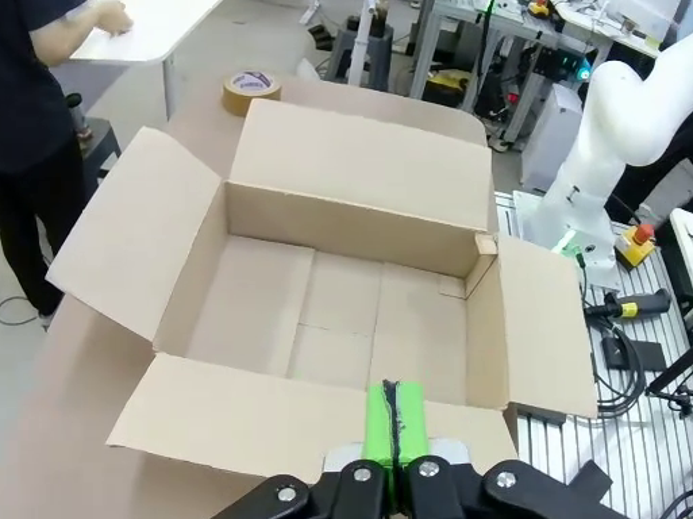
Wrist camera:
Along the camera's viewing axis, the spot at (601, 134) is 757 millimeters out.
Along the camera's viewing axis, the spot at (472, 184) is 646 millimeters out.
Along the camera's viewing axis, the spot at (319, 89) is 960 millimeters out.
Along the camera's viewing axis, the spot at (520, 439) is 697 millimeters out.
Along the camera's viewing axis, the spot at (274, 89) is 854 millimeters out.
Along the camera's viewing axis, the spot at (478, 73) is 2146 millimeters out.
